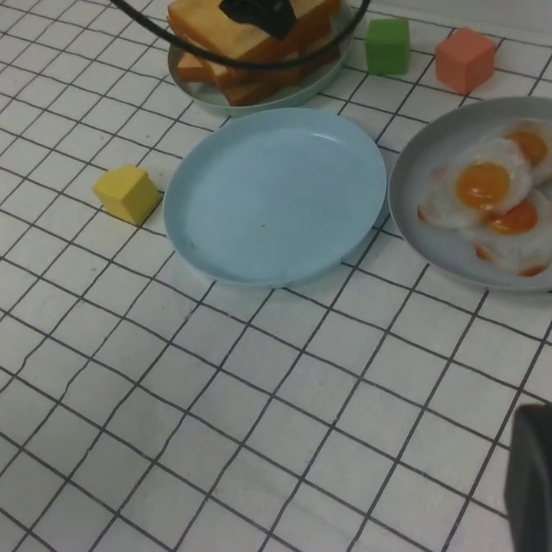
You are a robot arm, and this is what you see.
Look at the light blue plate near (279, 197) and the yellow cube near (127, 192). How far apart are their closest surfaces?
1.5 cm

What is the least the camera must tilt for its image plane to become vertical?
53°

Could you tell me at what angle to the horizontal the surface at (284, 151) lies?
2°

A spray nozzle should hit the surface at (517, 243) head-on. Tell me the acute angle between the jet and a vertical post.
5°

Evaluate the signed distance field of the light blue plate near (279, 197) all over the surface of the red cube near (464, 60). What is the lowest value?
9.4 cm

